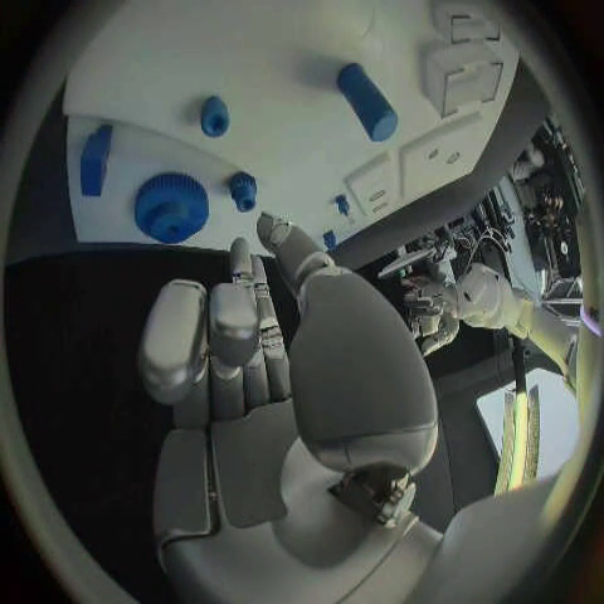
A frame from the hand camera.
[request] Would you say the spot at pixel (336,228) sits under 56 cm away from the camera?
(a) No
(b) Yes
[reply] (b)
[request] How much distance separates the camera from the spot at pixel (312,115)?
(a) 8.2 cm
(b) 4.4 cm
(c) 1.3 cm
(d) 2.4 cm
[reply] (a)
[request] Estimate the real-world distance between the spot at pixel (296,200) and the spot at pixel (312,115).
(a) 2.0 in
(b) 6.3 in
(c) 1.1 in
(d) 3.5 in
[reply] (d)
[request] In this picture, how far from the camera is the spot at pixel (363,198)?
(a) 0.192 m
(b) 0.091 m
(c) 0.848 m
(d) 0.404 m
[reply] (a)
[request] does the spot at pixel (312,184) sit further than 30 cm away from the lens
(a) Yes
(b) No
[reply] (b)
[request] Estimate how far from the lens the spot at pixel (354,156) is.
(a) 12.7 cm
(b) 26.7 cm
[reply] (a)
